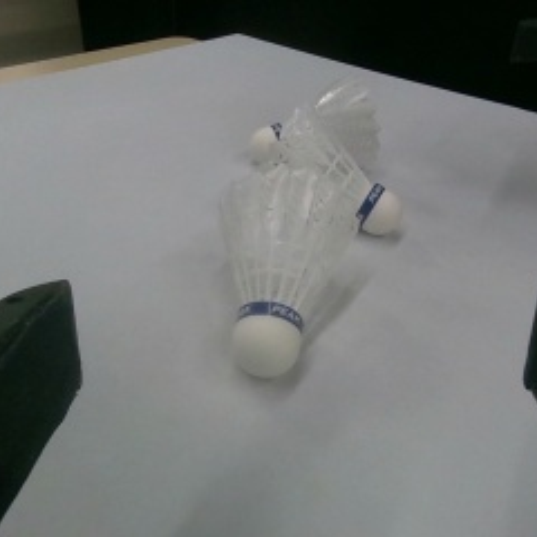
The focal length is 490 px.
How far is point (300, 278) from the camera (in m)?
0.19
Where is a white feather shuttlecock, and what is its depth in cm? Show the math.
Pixel: (312, 148)
Opposite edges: (286, 123), (390, 231)
Span in pixels = sqrt((390 - 286)**2 + (231 - 123)**2) = 150 px
Physical span ~ 8.1 cm
Depth = focal length * physical span / span in pixels = 490 * 8.1 / 150 = 26.5 cm
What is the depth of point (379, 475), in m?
0.16
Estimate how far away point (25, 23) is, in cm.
127.1
